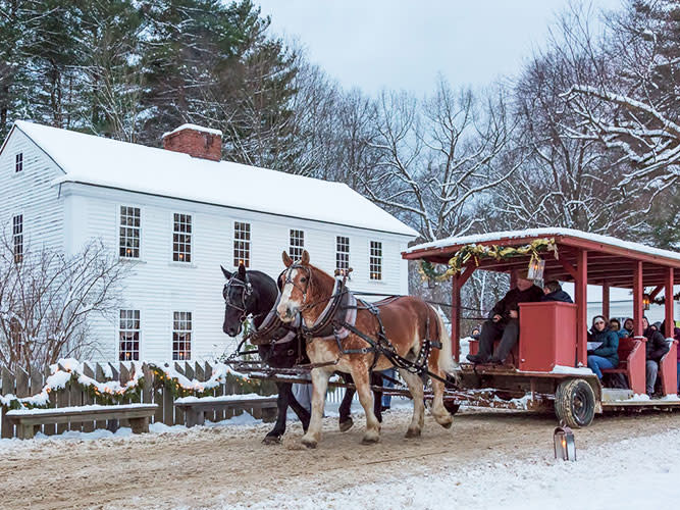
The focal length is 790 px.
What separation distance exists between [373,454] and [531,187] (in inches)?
1147

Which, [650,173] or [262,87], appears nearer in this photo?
[650,173]

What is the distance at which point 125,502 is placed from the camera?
254 inches

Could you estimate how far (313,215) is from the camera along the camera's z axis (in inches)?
1003

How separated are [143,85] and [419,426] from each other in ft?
96.4

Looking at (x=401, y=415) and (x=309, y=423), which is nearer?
(x=309, y=423)

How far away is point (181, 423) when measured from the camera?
11.9 metres

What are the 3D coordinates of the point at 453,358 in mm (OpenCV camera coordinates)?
(1599, 1462, 11206)

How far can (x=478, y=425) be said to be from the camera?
11.7 m

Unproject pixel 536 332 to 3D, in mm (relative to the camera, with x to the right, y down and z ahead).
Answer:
(2745, 1074, 11050)

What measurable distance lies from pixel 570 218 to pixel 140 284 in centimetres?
1736

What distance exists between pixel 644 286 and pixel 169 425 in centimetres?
974

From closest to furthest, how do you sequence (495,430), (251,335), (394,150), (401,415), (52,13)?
(251,335)
(495,430)
(401,415)
(52,13)
(394,150)

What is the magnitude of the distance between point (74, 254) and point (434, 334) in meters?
12.8

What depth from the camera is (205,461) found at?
845 centimetres

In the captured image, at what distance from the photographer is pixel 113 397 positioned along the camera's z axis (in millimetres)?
11043

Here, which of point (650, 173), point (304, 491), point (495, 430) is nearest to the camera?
point (304, 491)

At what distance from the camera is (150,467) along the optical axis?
812 cm

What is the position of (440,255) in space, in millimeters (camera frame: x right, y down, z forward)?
(1596, 8, 12542)

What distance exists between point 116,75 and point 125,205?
15.5m

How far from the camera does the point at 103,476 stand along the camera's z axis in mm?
7645

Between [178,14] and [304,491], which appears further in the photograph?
[178,14]

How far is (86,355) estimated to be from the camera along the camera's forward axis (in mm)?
18597
